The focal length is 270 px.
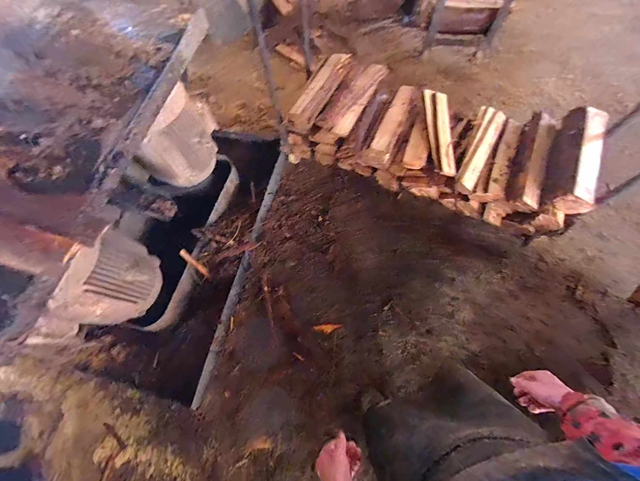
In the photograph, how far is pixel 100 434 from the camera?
118.2 cm

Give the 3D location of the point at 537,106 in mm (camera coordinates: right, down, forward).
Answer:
(1346, -831, 1683)

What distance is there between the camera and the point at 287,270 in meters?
1.47

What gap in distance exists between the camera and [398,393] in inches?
46.46

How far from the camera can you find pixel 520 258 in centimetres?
135.8

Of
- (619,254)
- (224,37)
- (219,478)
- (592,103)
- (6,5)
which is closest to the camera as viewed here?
(6,5)

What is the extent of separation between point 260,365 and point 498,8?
2.19 metres

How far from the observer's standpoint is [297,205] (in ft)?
5.19

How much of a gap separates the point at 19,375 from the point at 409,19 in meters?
3.08

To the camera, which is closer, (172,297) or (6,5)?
(6,5)

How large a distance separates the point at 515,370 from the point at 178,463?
1.49m

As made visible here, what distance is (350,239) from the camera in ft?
5.00

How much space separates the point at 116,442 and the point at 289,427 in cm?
75.2

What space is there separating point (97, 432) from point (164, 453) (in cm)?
31.5

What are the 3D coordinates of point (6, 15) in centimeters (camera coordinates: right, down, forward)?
(-93.5, -67.0, 81.0)

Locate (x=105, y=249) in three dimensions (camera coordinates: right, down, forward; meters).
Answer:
(-0.704, 0.031, 0.893)

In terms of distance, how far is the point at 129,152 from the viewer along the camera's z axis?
0.76m

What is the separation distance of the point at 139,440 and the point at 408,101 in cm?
199.7

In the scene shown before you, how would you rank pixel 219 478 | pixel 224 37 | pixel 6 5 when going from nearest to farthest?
pixel 6 5 → pixel 219 478 → pixel 224 37

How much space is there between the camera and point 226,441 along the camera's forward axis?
1.19 m

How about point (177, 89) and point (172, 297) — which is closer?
point (177, 89)

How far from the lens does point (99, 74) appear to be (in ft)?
2.70

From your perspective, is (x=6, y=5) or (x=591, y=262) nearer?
(x=6, y=5)
